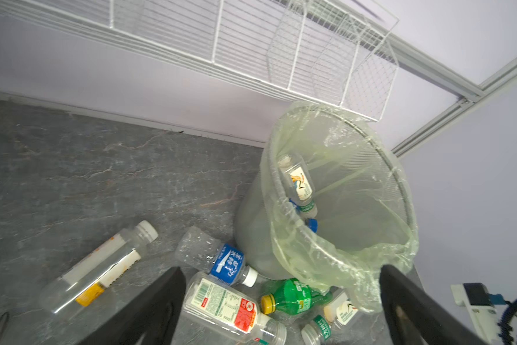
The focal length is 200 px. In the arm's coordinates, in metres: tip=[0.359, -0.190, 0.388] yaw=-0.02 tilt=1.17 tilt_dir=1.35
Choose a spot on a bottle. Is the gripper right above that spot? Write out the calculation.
Bottle: pixel (72, 291)
Where the gripper would land: (195, 314)
Gap right in the picture ≈ -0.169 m
Gap up in the picture ≈ 0.023 m
Picture right, in the arm's axes = (cos(yaw), sin(yaw)) = (cos(-0.02), sin(-0.02)) = (1.000, -0.020)
Picture up, in the arm's axes = (-sin(yaw), cos(yaw)) = (0.020, 1.000)
Move = gap right × picture right + gap up × picture up = -0.169 × (1.000, -0.020) + 0.023 × (0.020, 1.000) = (-0.169, 0.026) m
Target = tip + move = (0.359, -0.190) + (-0.169, 0.026) = (0.190, -0.164) m
Length of the move = √((-0.169)² + 0.026²) = 0.171 m
Lined up (within 0.02 m)? 0.171 ≥ 0.02, so no
